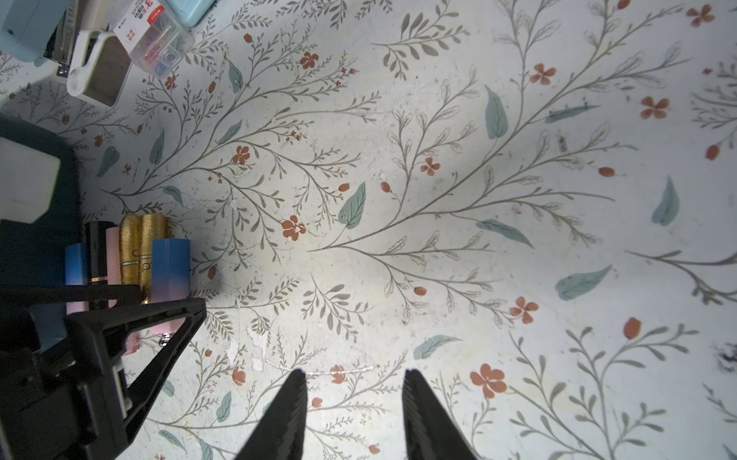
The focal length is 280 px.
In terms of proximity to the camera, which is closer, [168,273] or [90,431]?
[90,431]

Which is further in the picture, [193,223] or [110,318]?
[193,223]

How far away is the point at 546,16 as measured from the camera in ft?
0.611

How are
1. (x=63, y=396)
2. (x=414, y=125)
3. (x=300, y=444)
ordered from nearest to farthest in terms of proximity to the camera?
(x=300, y=444) < (x=63, y=396) < (x=414, y=125)

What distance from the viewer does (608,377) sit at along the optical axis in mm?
164

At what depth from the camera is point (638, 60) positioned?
0.173 m

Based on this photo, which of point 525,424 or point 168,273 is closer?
point 525,424

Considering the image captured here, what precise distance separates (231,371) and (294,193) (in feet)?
0.462

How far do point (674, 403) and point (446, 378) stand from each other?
0.118 metres

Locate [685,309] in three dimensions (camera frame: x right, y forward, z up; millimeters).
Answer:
(174, 160, -41)

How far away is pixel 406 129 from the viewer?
0.657 ft

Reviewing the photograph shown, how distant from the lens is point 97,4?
26.3 cm

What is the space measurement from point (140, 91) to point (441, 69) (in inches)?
10.96

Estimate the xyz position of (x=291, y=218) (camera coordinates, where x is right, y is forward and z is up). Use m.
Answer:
(-0.061, 0.214, 0.009)

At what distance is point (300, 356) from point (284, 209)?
0.342 ft

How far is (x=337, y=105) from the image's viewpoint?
213 mm

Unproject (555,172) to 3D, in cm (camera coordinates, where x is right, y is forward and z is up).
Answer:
(11.7, 17.8, 3.4)

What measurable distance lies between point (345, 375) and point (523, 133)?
0.195m

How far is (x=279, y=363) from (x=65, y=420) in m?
0.115

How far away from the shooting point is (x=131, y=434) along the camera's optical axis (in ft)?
0.434

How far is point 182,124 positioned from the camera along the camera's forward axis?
24.3cm

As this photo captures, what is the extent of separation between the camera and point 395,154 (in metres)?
0.200

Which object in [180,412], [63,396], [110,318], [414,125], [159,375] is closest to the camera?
[63,396]
